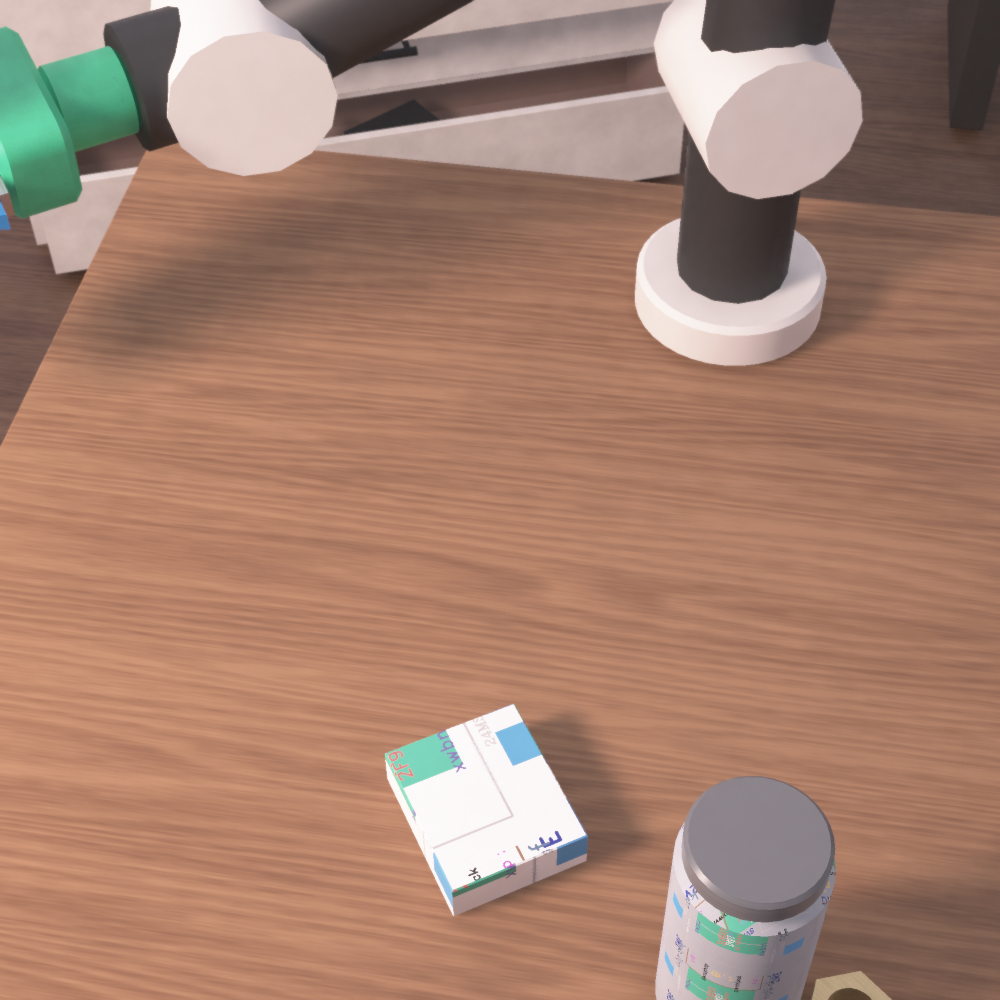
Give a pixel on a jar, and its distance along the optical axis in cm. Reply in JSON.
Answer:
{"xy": [746, 894], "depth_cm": 68.9}

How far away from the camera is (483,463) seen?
1054mm

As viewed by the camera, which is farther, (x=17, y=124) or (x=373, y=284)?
(x=373, y=284)

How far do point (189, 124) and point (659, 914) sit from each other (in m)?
0.503

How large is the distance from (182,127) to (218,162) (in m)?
0.032

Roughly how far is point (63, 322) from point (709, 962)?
65.2 cm

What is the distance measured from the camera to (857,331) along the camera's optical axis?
113.0 centimetres

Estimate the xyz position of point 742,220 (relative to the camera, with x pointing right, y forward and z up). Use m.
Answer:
(0.151, 1.046, 0.174)

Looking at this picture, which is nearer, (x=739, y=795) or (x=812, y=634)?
(x=739, y=795)

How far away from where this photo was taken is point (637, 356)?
3.661ft

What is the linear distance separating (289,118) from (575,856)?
44.3 cm

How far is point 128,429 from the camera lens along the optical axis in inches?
42.33

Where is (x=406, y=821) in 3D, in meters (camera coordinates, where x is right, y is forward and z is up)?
(-0.049, 0.886, -0.170)

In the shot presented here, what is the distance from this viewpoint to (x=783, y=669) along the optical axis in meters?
0.948

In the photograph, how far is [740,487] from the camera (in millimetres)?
1039

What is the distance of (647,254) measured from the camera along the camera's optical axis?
1.131 metres

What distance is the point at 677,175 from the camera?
2.201 metres

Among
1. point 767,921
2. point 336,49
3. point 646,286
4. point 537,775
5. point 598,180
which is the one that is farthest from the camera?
point 598,180
